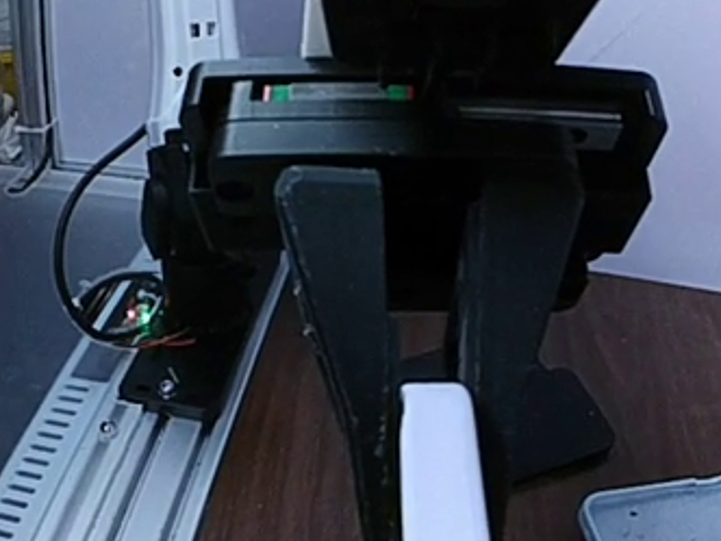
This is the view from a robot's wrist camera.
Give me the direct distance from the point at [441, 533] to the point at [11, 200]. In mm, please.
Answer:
672 millimeters
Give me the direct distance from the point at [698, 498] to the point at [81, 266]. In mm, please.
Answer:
494 millimeters
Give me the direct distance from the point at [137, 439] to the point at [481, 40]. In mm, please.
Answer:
384 millimeters
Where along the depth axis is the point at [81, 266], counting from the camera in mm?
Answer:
583 millimeters
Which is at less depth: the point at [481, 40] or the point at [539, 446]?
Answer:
the point at [481, 40]
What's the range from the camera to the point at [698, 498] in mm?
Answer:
401 millimeters
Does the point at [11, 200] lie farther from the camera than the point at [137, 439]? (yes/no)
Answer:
yes
